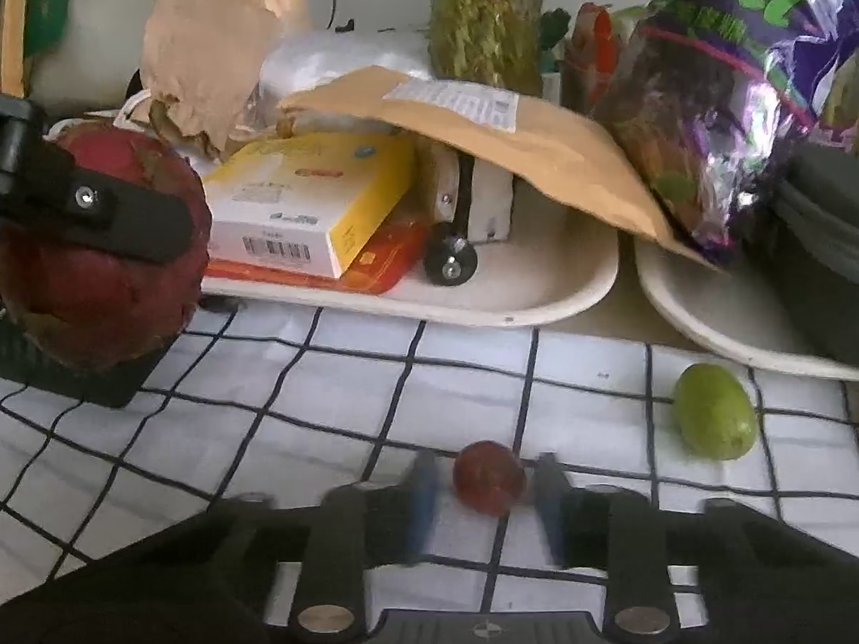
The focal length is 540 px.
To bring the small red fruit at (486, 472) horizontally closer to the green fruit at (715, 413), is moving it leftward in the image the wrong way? Yes
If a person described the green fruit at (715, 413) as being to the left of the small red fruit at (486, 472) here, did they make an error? Yes
